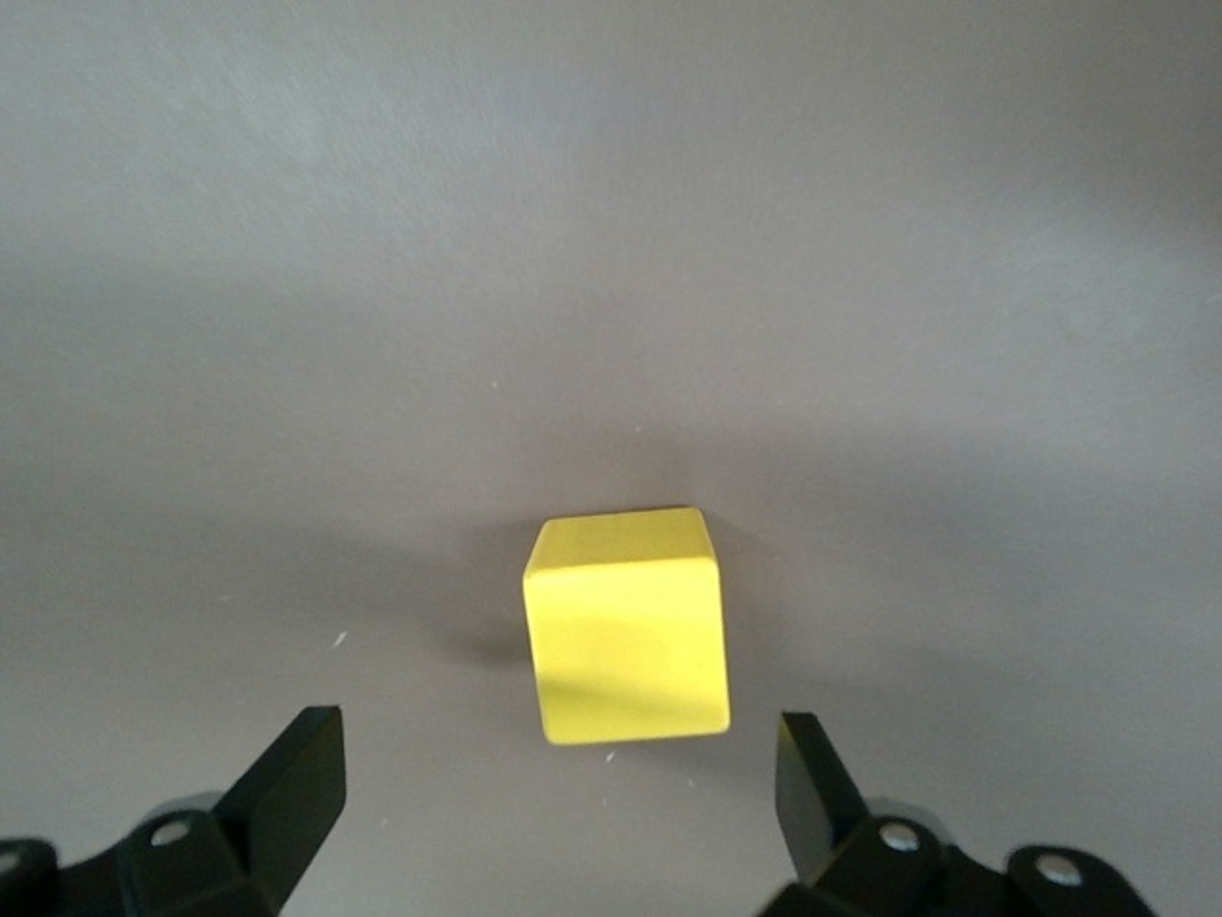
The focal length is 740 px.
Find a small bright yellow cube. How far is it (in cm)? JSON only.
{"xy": [629, 623], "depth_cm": 18.9}
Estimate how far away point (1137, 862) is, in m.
0.252
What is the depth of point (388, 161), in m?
0.209
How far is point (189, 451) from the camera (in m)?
0.229
